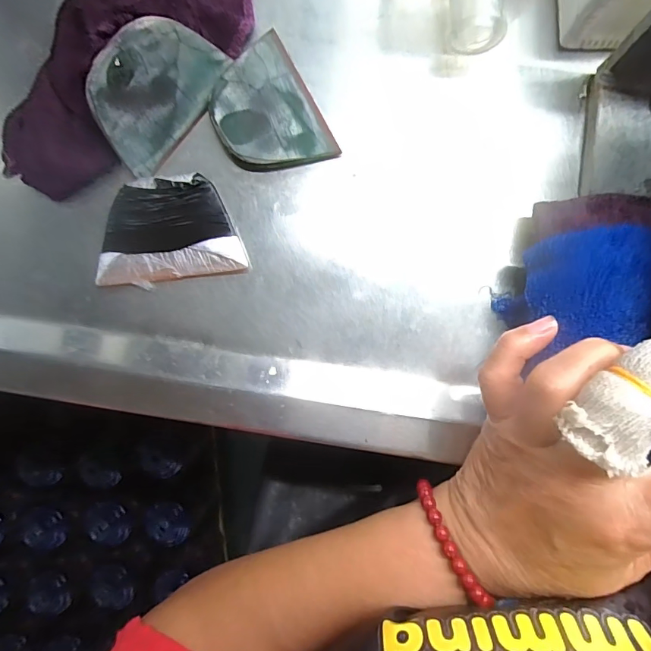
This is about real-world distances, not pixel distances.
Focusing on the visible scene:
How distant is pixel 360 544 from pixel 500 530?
0.073 m

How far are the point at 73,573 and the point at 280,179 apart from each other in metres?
0.799

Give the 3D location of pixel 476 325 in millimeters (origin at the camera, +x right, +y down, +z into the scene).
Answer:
(88, 0, 251)

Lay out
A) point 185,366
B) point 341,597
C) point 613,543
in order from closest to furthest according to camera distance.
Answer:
point 613,543, point 341,597, point 185,366

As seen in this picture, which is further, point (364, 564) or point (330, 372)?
point (330, 372)

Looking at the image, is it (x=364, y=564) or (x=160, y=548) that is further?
(x=160, y=548)

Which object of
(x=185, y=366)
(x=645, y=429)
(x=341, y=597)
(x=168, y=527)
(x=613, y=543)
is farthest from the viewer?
(x=168, y=527)

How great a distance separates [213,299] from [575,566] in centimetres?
21.8

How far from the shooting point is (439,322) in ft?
0.824

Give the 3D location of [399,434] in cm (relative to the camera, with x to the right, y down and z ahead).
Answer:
(4.2, 6.2, 24.6)

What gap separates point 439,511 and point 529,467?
5.9 cm

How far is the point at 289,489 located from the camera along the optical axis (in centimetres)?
37.5

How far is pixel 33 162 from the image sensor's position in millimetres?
258

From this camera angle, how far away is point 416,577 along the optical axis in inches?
8.37

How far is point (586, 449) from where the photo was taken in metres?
0.150

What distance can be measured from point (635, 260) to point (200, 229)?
225mm

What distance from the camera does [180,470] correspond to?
706mm

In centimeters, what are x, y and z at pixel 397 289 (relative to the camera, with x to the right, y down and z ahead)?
(4.3, -2.1, 25.3)

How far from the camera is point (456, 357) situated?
0.250 metres

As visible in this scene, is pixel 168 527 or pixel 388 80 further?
pixel 168 527

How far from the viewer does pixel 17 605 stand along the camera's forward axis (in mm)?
740

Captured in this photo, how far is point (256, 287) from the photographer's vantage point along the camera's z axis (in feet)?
0.832

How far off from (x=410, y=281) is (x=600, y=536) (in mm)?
149
